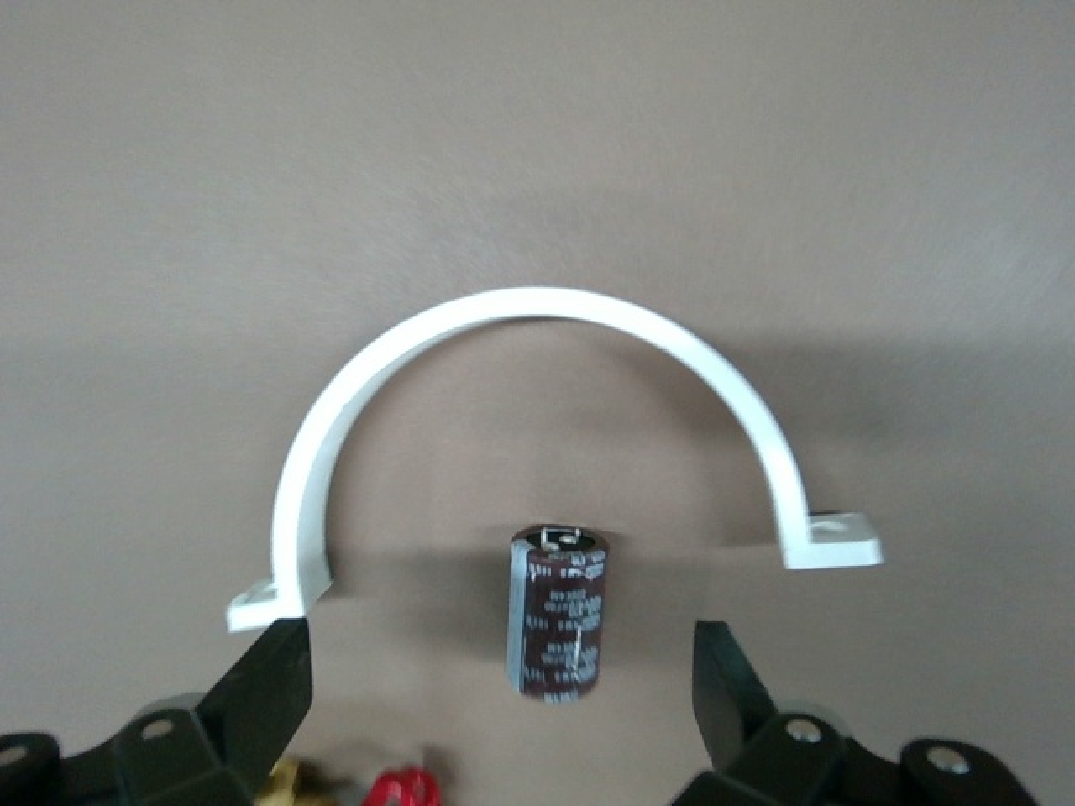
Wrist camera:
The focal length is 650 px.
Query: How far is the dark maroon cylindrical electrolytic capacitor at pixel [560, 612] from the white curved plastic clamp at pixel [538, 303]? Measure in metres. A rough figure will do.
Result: My estimate is 0.09 m.
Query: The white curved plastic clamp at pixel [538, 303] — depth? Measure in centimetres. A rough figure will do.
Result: Estimated at 18 cm.
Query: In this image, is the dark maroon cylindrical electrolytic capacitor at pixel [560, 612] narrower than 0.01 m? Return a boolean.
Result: false
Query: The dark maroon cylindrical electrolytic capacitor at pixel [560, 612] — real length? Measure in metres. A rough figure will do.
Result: My estimate is 0.05 m.
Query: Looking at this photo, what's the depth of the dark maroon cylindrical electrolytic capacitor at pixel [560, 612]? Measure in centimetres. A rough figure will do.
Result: The depth is 19 cm.
